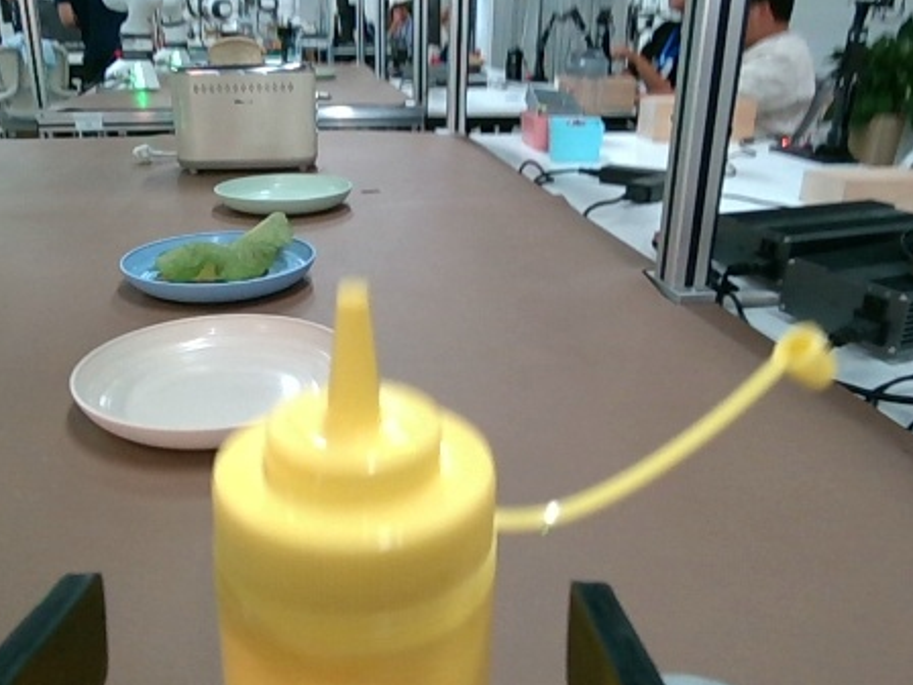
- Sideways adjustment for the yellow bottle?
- Around 0.4 centimetres to the right.
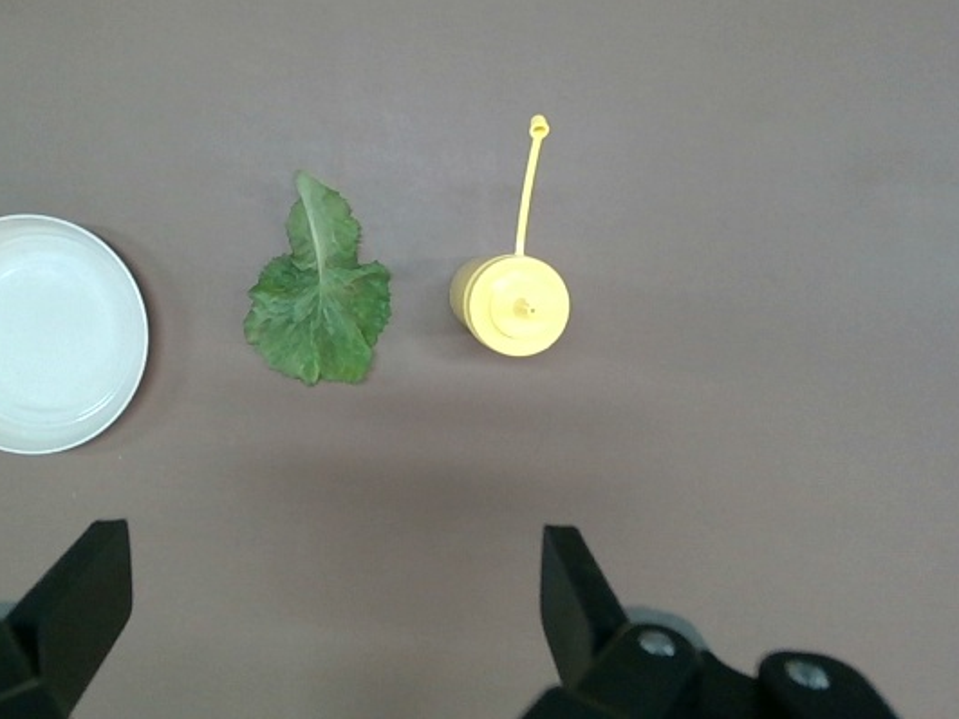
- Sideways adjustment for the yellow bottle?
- Around 8.7 centimetres to the right.
